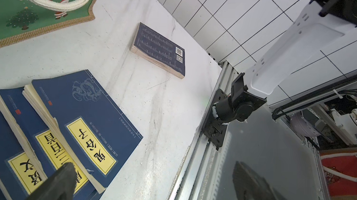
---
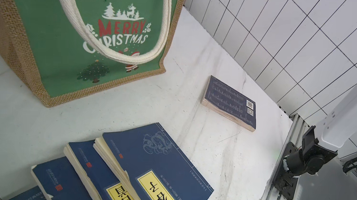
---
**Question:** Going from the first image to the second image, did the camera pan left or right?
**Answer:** Left

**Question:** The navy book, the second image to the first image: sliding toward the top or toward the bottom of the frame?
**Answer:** Toward the top

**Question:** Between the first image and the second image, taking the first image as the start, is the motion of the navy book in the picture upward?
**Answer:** No

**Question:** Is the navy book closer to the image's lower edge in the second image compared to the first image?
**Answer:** Yes

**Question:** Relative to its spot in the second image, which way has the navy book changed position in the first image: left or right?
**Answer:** Left

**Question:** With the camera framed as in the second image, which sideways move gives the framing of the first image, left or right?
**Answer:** Right

